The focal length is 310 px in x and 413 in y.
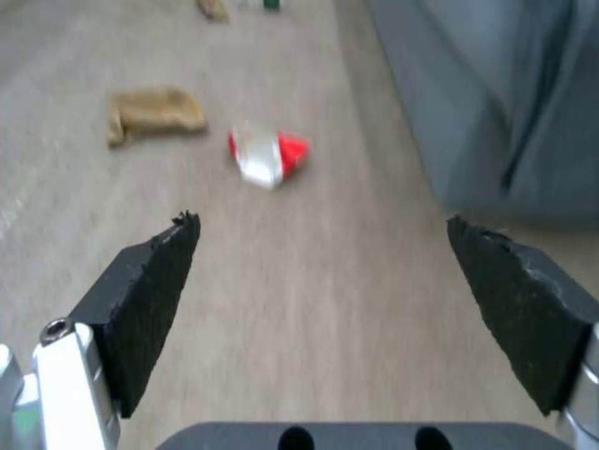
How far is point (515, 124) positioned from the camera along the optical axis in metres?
0.391

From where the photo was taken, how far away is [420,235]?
515 millimetres

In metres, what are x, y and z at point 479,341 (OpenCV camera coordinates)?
(0.248, 0.120, 0.417)

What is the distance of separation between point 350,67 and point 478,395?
67.0cm

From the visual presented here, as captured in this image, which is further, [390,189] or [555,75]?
[390,189]

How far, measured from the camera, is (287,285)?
1.442 ft

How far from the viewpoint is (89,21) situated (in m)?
0.850

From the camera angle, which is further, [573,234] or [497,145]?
[573,234]

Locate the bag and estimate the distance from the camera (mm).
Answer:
[153,112], 575 mm

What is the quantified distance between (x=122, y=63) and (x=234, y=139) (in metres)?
0.421

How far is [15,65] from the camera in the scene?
27.18 inches

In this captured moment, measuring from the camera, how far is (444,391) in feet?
1.232

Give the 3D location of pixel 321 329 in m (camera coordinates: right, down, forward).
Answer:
(0.028, 0.104, 0.407)

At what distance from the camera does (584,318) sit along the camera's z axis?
72 mm

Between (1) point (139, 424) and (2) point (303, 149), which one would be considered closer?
(1) point (139, 424)

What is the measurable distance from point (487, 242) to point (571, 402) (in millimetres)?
39

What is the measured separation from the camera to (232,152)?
0.578 meters

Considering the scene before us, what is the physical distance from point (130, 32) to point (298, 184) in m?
0.644
